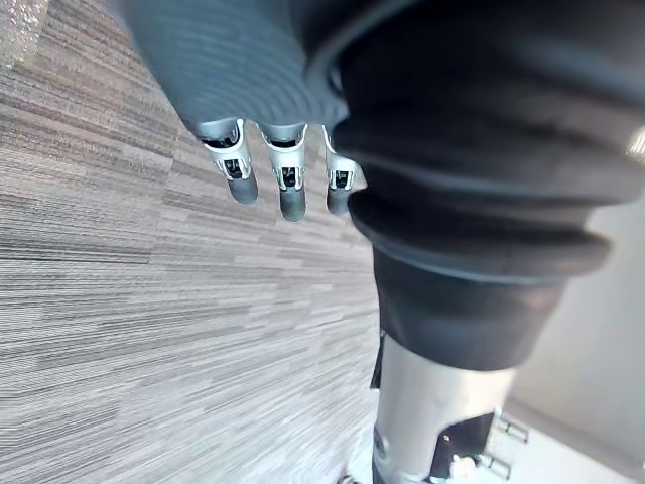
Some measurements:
Input: Estimate the camera's range to pixel (317, 262).
(A) 112 cm (B) 196 cm (C) 345 cm (D) 607 cm
Output: A
Input: What depth would a depth sensor at the camera report for pixel (458, 383)?
(A) 19 cm (B) 5 cm (C) 10 cm
Output: C
Input: Say how far pixel (199, 236) is from pixel (317, 262).
(A) 50 cm (B) 69 cm
Output: A
Input: For pixel (199, 236) and pixel (121, 188), which is farther from the camera?
(A) pixel (199, 236) (B) pixel (121, 188)
Output: A
Input: Looking at this photo, is pixel (251, 366) farther from the camera than pixel (455, 380)?
(A) Yes (B) No
Output: A
Input: How far are pixel (455, 380) and pixel (44, 386) from each other?
(A) 76 cm (B) 163 cm (C) 111 cm (D) 52 cm
Output: A
